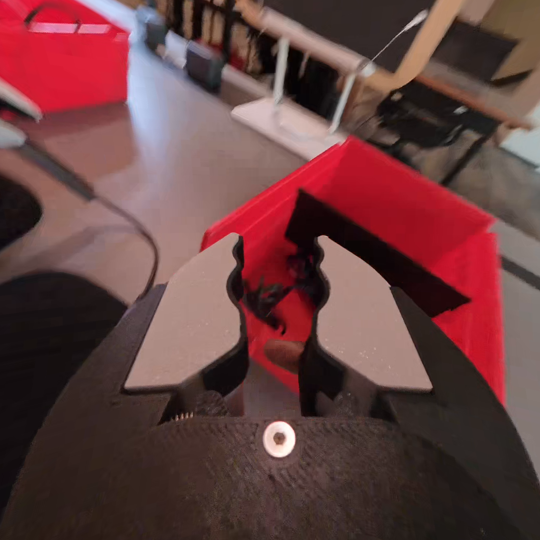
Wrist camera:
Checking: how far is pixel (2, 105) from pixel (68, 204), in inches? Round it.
4
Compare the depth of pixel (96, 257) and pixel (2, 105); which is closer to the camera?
pixel (2, 105)
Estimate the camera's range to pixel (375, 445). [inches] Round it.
2
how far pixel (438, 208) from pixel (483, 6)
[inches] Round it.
277
